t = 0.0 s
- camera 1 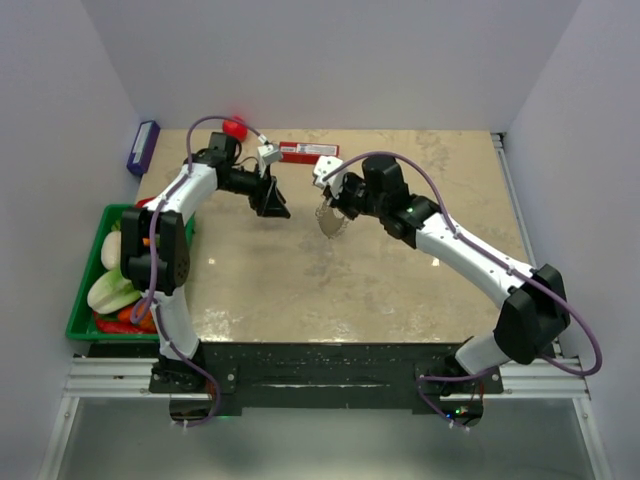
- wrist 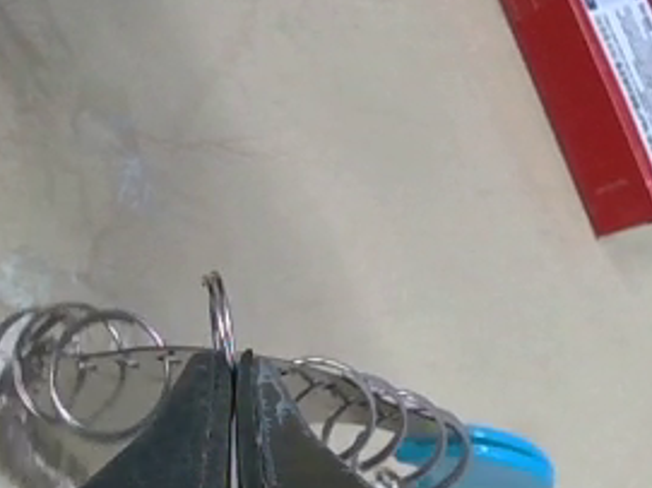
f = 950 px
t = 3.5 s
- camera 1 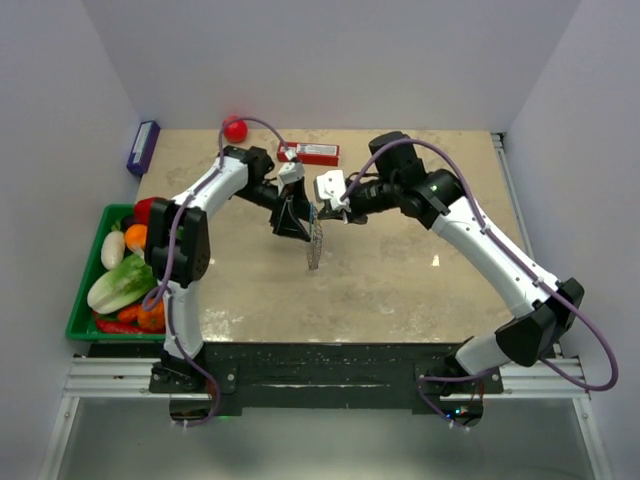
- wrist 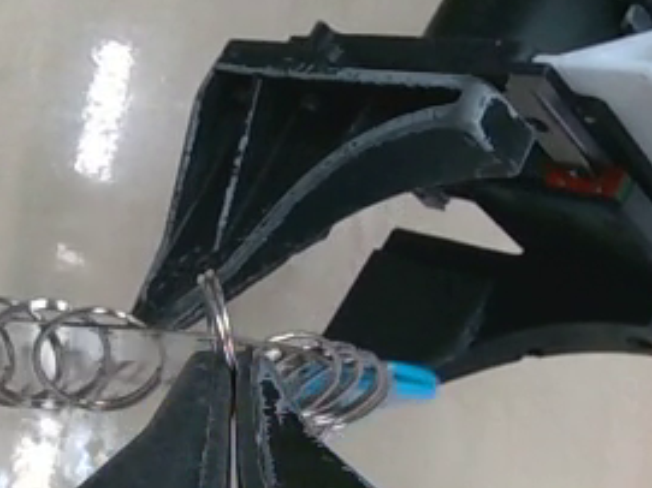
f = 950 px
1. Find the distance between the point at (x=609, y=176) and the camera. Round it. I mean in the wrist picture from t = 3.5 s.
22 centimetres
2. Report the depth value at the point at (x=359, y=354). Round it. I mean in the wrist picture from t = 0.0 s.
40 centimetres
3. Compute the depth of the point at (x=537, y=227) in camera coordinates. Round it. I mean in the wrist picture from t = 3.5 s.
26 centimetres
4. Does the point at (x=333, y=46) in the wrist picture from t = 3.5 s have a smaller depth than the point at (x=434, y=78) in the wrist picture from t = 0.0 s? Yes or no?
yes
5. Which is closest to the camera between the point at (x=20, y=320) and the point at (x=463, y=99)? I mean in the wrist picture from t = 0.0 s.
the point at (x=20, y=320)
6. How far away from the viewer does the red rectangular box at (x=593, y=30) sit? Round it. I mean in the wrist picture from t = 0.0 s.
44 centimetres
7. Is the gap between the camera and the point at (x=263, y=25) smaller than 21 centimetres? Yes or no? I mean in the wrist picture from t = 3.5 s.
no
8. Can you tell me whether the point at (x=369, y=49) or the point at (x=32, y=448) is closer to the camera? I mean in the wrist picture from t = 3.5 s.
the point at (x=369, y=49)
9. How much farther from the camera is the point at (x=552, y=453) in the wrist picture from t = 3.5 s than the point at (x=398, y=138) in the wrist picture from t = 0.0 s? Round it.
9 centimetres
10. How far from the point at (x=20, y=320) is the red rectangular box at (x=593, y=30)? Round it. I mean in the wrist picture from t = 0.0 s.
28 centimetres
